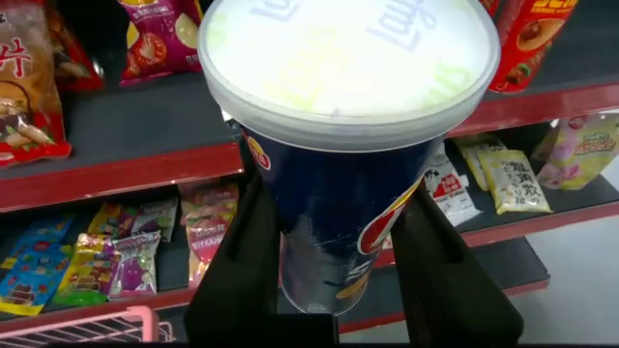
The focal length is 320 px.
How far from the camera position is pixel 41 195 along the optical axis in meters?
0.38

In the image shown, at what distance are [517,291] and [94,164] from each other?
49.83 inches

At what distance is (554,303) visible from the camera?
1.15 metres

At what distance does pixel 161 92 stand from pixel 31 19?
0.596 feet

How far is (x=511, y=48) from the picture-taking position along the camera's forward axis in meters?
0.38

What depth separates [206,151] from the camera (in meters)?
0.38

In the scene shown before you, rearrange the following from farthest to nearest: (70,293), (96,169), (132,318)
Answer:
(70,293), (132,318), (96,169)

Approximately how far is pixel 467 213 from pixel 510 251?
53.5 cm

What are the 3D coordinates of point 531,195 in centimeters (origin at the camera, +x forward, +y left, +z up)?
(78.2, -55.5, -4.0)

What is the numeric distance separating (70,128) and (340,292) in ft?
1.54

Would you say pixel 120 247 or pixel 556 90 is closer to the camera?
pixel 556 90

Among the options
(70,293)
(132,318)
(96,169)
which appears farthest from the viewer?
(70,293)

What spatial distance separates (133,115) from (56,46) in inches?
6.63

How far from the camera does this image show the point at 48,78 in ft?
1.34

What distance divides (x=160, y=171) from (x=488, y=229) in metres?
0.73

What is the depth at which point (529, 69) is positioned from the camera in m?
0.39

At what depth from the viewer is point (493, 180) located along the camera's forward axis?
2.640 ft

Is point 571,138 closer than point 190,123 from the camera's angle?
No

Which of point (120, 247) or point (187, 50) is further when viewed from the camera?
point (120, 247)

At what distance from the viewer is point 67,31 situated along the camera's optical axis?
47.0 cm

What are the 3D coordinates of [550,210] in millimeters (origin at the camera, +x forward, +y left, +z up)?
(775, -599, -76)

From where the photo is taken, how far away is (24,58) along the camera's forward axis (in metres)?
0.39

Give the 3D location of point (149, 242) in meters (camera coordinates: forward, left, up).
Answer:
(0.732, 0.380, -0.147)
